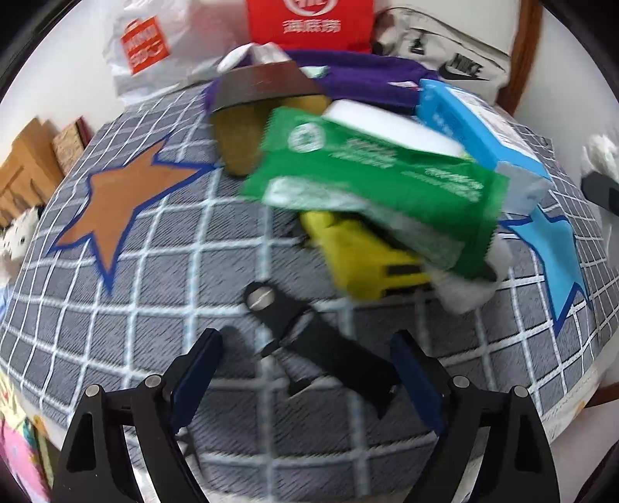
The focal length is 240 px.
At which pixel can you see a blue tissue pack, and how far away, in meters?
[476, 131], 0.130 meters

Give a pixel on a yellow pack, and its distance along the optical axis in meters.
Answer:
(359,255), 0.093 meters

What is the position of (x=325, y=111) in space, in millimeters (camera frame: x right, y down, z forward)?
(13, -102, 130)

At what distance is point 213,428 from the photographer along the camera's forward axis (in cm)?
8.9

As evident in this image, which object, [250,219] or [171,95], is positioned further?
[171,95]

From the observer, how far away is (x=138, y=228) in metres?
0.146

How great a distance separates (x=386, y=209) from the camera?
0.095m

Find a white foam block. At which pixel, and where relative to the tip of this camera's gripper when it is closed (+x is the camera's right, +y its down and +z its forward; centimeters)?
(394, 128), offset (4.7, -10.9, -2.7)

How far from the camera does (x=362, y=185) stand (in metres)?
0.096

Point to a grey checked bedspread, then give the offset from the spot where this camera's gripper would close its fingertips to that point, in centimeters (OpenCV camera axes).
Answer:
(154, 302), offset (-9.0, -1.5, -1.0)

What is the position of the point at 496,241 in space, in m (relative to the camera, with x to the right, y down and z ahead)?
(0.112, -0.016, 0.106)

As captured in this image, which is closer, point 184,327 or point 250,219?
point 184,327

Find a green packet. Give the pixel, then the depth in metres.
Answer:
[371, 181], 0.096 metres

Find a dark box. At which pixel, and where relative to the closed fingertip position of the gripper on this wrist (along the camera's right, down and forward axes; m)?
(263, 89), offset (-0.028, -0.153, -0.009)

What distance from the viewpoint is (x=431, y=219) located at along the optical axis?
0.089 metres

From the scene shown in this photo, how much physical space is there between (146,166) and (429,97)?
0.300 m

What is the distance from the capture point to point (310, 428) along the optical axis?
9.1 centimetres

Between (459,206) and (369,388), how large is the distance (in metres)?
0.093

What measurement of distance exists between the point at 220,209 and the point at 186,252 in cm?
3.7

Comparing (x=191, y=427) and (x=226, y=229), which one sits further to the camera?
(x=226, y=229)

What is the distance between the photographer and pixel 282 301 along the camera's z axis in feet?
0.393

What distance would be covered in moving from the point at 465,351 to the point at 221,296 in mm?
141

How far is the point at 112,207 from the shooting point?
0.519 ft
